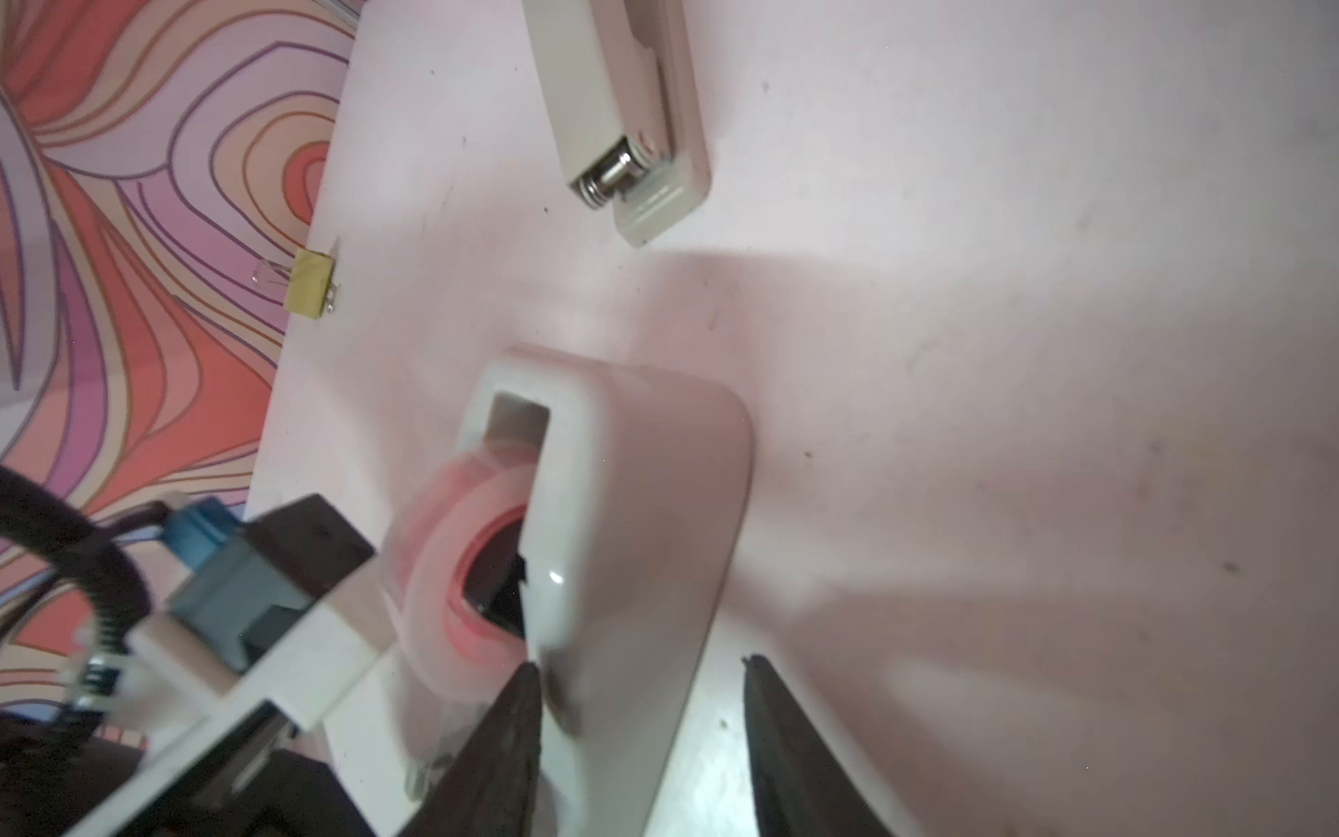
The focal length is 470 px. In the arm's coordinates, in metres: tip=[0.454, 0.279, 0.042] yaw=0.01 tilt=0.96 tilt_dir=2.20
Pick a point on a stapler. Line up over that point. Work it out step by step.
Stapler: pixel (624, 123)
Where the gripper would land: (727, 662)
Gap right in the image ≈ -0.002 m
Gap up in the image ≈ 0.124 m
Image right, in the arm's axes = (cos(yaw), sin(yaw)) = (cos(0.01), sin(0.01)) = (1.000, 0.010)
Image up, in the arm's axes = (-sin(yaw), cos(yaw)) = (-0.010, 1.000)
Move = gap right · image right + gap up · image up = -0.002 · (1.000, 0.010) + 0.124 · (-0.010, 1.000) = (-0.003, 0.124) m
New position = tip + move = (0.454, 0.279) + (-0.003, 0.124) = (0.451, 0.403) m
Length of the move = √((-0.003)² + 0.124²) = 0.124 m
Lined up before the move (within 0.02 m)? 0.124 ≥ 0.02, so no
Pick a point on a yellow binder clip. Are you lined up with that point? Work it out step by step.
Yellow binder clip: pixel (314, 282)
Where the gripper would land: (727, 662)
Gap right in the image ≈ -0.383 m
Gap up in the image ≈ 0.232 m
Image right, in the arm's axes = (cos(yaw), sin(yaw)) = (cos(0.01), sin(0.01)) = (1.000, 0.010)
Image up, in the arm's axes = (-sin(yaw), cos(yaw)) = (-0.010, 1.000)
Move = gap right · image right + gap up · image up = -0.383 · (1.000, 0.010) + 0.232 · (-0.010, 1.000) = (-0.385, 0.228) m
New position = tip + move = (0.454, 0.279) + (-0.385, 0.228) = (0.069, 0.507) m
Length of the move = √((-0.385)² + 0.228²) = 0.447 m
Lined up (within 0.02 m)? 0.447 ≥ 0.02, so no
